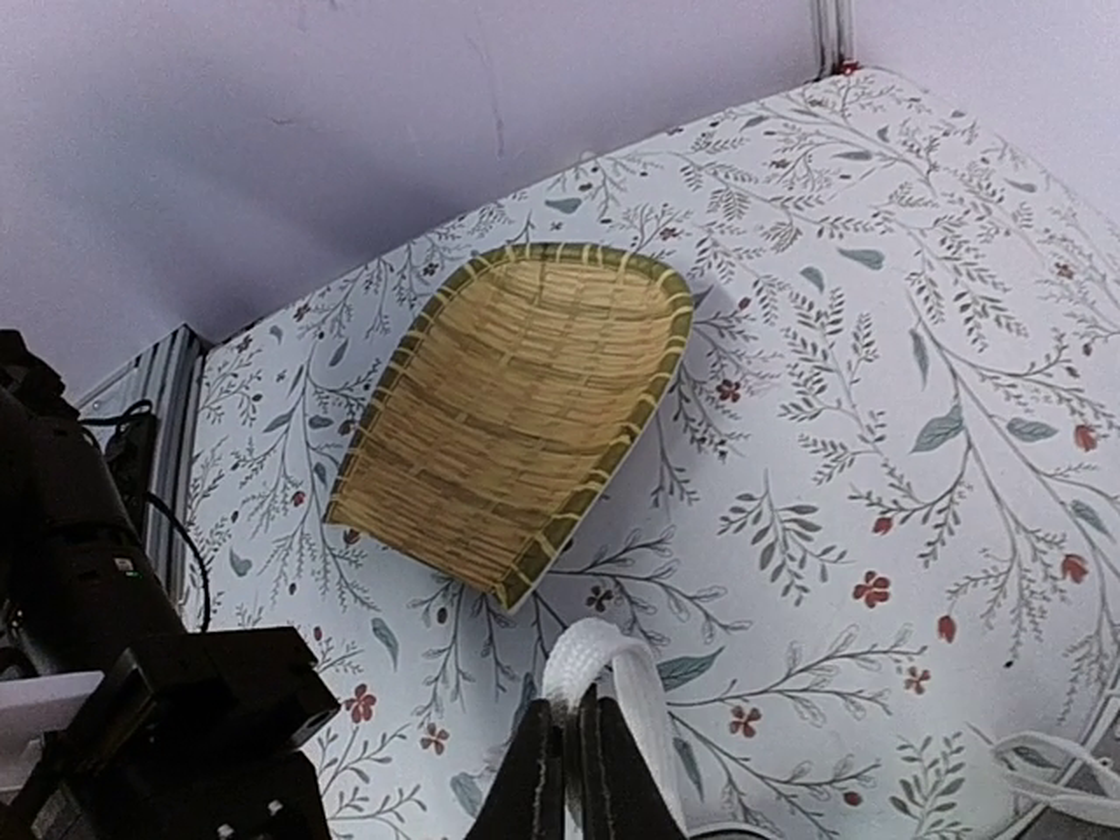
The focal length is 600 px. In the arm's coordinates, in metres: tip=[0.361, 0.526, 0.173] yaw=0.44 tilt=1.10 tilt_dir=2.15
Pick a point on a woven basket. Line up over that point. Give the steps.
Woven basket: pixel (518, 389)
Going straight down, the gripper lands at: (673, 761)
Offset right in the image ~ -0.067 m
Offset up in the image ~ 0.203 m
Image right, in the arm's axes = (cos(yaw), sin(yaw)) = (cos(0.44), sin(0.44)) = (0.905, 0.426)
Image up, in the arm's axes = (-sin(yaw), cos(yaw)) = (-0.426, 0.905)
Move = offset right * image right + offset up * image up = -0.067 * (0.905, 0.426) + 0.203 * (-0.426, 0.905) = (-0.147, 0.155) m
New position = tip + move = (0.361, 0.526) + (-0.147, 0.155) = (0.214, 0.681) m
Length of the move = sqrt((-0.147)**2 + 0.155**2) = 0.214 m
Lined up to begin with (within 0.02 m)? 0.214 >= 0.02, so no
